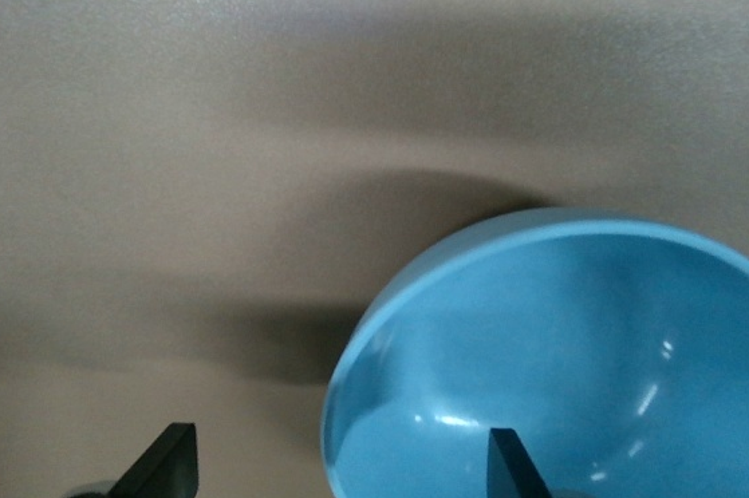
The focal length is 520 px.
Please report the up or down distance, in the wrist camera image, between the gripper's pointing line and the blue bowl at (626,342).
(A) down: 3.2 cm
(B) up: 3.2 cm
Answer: (B) up: 3.2 cm
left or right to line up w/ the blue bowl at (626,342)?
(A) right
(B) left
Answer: (A) right
